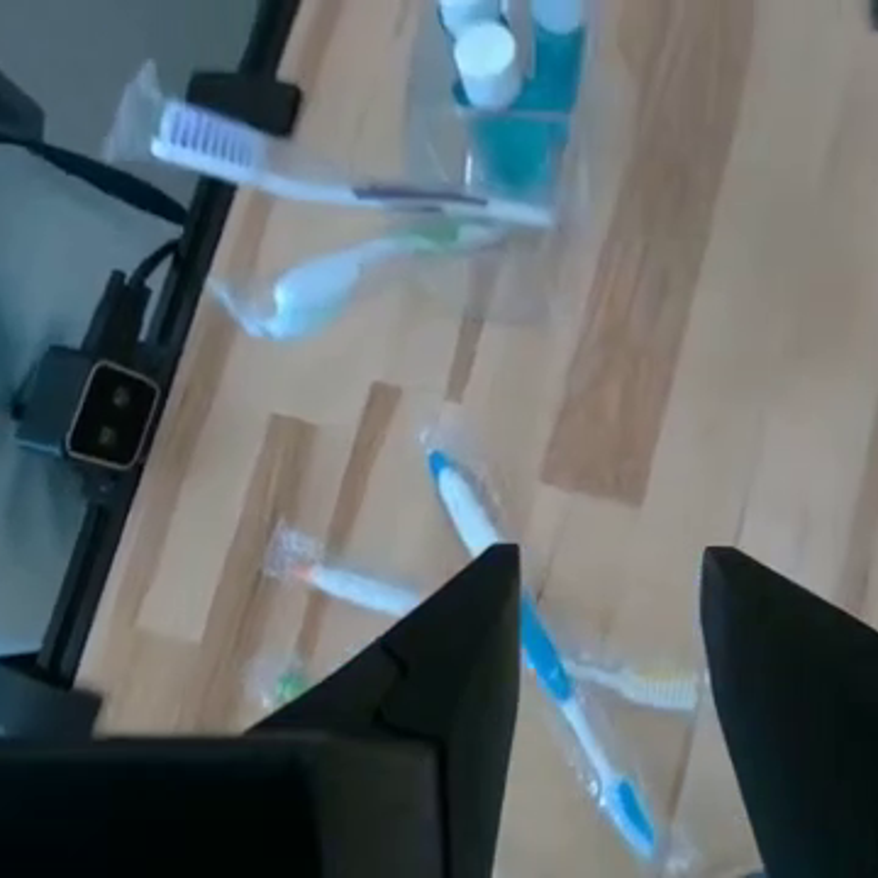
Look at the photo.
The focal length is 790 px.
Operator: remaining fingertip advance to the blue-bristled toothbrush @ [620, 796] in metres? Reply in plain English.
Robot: Close to 0.143 metres.
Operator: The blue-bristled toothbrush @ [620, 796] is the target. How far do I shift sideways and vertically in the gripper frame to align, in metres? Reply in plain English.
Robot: Move the gripper 0.022 metres to the right and 0.182 metres down.
